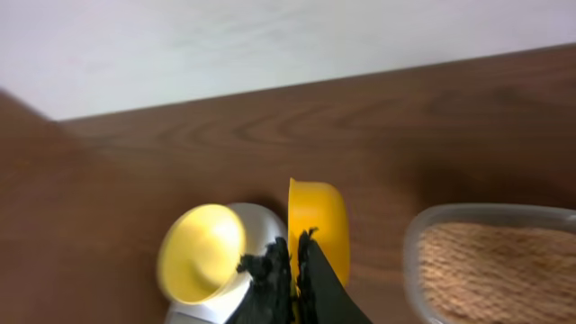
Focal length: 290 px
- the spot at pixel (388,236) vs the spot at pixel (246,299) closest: the spot at pixel (246,299)
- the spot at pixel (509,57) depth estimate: 0.432 meters
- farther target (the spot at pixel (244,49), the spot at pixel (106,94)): the spot at pixel (106,94)
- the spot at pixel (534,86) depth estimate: 0.396 meters
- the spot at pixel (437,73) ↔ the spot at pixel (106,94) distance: 0.735 meters
